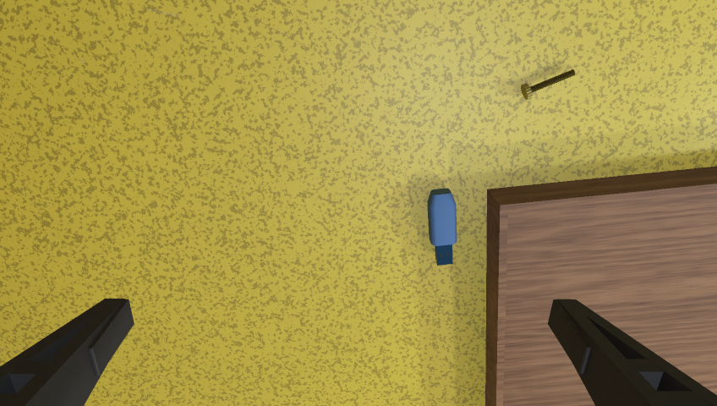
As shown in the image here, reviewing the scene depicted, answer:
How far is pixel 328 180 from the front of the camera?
8.65 inches

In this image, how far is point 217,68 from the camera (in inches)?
7.84

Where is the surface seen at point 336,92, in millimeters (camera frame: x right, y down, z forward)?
(-10, -50, 204)

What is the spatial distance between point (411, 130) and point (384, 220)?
47 millimetres

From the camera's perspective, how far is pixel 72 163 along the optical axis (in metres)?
0.21

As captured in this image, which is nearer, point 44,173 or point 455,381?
point 44,173

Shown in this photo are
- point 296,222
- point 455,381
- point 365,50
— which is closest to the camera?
point 365,50

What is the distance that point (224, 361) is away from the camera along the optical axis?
0.854 feet

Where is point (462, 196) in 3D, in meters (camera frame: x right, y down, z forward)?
(0.052, -0.003, 0.224)

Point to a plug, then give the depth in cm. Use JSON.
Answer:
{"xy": [442, 224], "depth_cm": 21.8}

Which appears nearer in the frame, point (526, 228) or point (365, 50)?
point (365, 50)

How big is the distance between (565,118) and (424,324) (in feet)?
0.43

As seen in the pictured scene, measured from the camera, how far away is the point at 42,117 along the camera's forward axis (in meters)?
0.21

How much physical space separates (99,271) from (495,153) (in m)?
0.21

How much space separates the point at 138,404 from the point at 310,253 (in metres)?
0.15

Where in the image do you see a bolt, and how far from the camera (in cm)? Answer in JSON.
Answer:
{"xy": [544, 84], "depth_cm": 20.0}

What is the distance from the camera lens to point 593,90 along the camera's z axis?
0.674 ft

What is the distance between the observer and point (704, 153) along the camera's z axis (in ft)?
0.71

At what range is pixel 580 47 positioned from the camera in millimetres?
198
